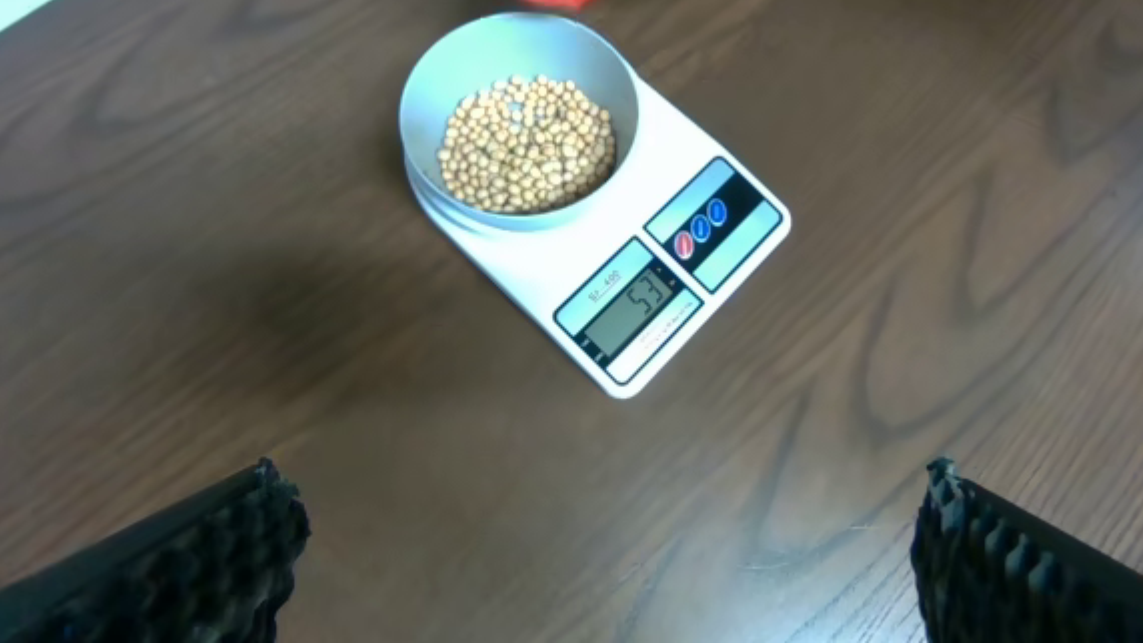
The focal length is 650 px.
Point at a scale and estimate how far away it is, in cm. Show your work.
Pixel: (623, 265)
Edges: (433, 46), (712, 314)
Size in pixels = √((712 - 433)² + (314 - 46)²) = 387 px
Actual size ≈ 20.8 cm
Distance from the camera = focal length × actual size / size in pixels = 650 × 20.8 / 387 = 34.9 cm
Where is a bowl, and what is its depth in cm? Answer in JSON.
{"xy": [521, 43], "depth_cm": 36.0}
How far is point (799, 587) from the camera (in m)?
0.333
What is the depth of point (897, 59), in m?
0.445
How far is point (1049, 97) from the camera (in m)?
0.441
